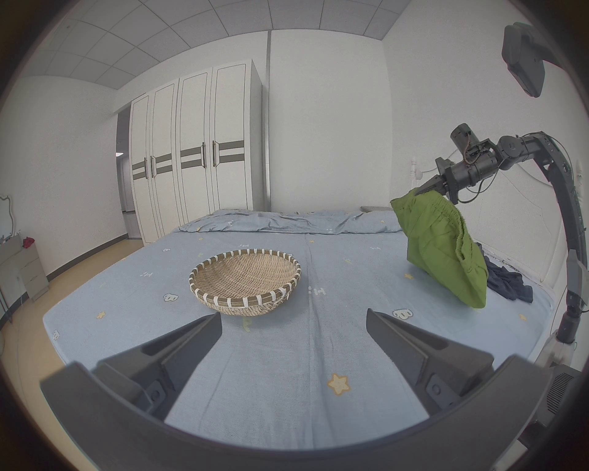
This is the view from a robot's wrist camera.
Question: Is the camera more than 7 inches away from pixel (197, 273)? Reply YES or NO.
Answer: YES

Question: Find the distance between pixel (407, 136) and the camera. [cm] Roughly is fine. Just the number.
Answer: 129

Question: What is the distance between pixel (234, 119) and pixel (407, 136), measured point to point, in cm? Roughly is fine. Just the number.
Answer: 174

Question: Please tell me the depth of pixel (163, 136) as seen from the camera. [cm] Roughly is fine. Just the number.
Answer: 117

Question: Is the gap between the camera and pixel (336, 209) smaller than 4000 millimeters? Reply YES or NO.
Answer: YES

